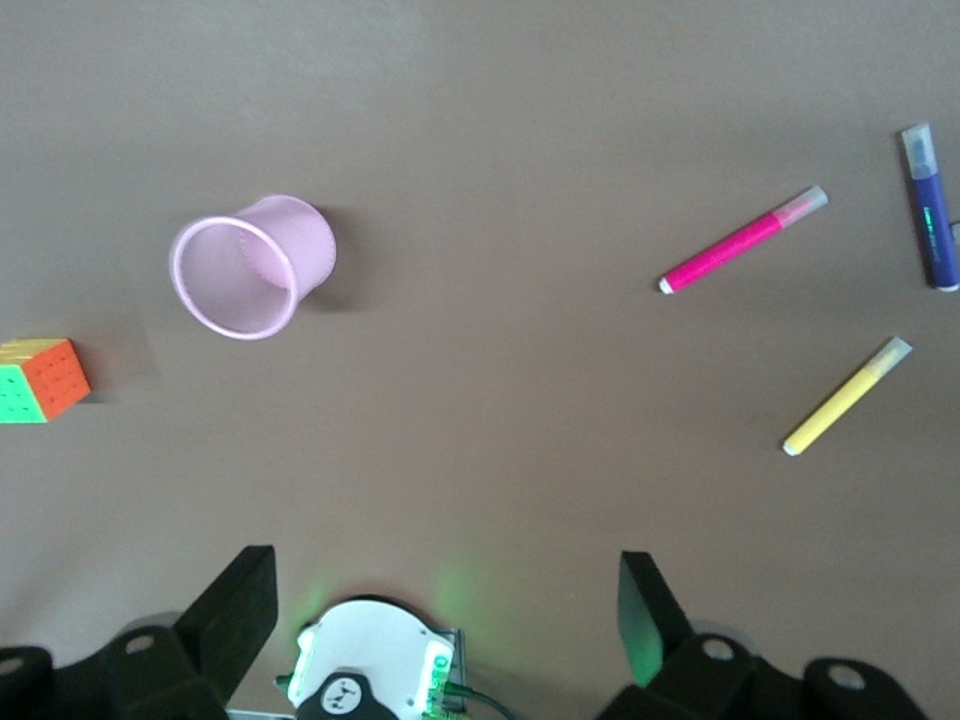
Let me know the length of the light pink cup. Give it in inches. -> 4.9
Determine whether the light pink cup is narrower than 8 inches. (Y/N) -> Y
Guess how far the light pink cup is from the lens. Give it in inches. -> 19.2
